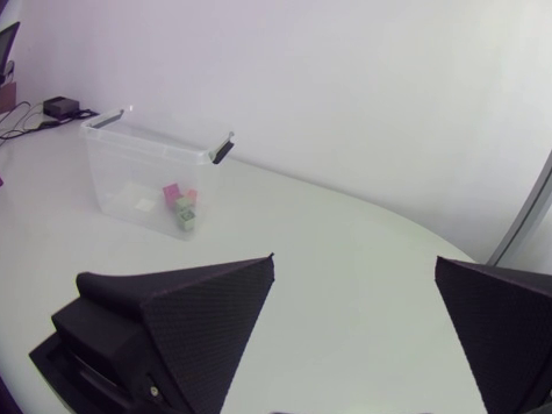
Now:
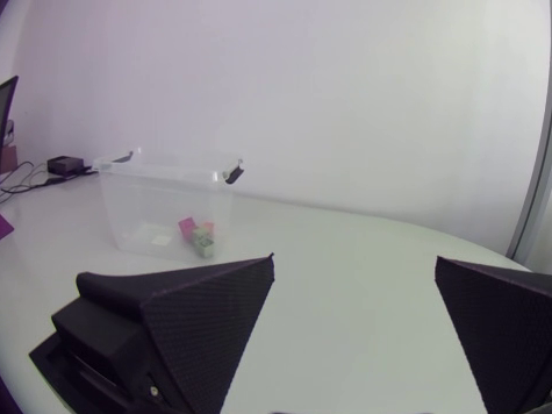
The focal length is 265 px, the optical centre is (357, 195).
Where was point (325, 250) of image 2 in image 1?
[307, 235]
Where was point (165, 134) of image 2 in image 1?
[164, 85]
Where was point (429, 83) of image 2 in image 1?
[446, 76]
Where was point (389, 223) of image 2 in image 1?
[377, 211]
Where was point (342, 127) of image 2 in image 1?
[346, 105]
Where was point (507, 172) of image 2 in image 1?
[506, 182]
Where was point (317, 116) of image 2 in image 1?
[323, 90]
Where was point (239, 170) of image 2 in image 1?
[229, 144]
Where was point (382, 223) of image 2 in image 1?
[370, 210]
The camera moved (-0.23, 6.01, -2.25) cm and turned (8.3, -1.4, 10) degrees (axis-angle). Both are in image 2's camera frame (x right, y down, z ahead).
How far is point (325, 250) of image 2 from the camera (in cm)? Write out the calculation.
In image 1: (307, 235)
Lens distortion: small
With the camera's turn undone = (307, 235) rotated by (-8.3, 1.4, -10) degrees = (323, 283)
Shift in y = 283 - 250 = 33 px
Pixels from centre = 283 - 195 = 88 px
Depth = (focal length * move down - pixels from centre * move ahead) / shift = (265 * 6.01 - 88 * (-2.25)) / 33 = (1592.65 - (-198)) / 33 = 1790.65 / 33 = 54.3 cm
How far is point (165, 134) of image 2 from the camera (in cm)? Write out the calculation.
In image 1: (164, 85)
Lens distortion: too large to triangulate
Estimated depth ~ 71.4 cm
